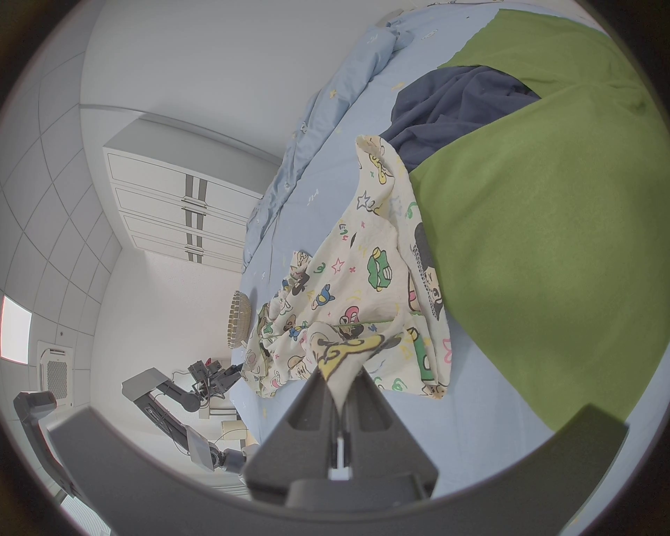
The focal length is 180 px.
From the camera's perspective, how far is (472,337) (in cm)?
9.4

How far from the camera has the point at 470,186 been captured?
9.0cm

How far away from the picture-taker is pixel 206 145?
117.2 cm

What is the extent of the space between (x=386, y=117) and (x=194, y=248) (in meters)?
2.398

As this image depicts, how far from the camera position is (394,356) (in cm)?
14.4

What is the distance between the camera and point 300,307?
31.3 cm

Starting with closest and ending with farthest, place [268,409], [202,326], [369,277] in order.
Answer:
1. [369,277]
2. [268,409]
3. [202,326]

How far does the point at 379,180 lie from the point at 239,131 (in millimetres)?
1776

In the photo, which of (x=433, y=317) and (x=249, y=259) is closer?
(x=433, y=317)

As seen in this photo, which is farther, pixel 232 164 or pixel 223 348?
pixel 223 348

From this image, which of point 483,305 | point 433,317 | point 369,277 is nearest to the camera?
point 483,305

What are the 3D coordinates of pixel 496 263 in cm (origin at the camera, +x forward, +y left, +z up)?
(7.9, -8.9, 0.2)

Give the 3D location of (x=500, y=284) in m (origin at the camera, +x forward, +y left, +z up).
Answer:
(0.077, -0.092, -0.009)

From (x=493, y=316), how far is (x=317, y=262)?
0.777ft

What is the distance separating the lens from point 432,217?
0.377ft

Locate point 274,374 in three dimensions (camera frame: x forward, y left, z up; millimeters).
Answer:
(360, 135, -237)

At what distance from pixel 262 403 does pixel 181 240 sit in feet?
6.941

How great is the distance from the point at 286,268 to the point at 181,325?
316.5 cm

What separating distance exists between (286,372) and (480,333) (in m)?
0.313

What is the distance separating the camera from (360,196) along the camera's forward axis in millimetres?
231

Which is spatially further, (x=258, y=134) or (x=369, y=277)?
(x=258, y=134)

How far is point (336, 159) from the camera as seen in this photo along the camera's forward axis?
0.393 meters

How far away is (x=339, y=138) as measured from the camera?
1.377ft
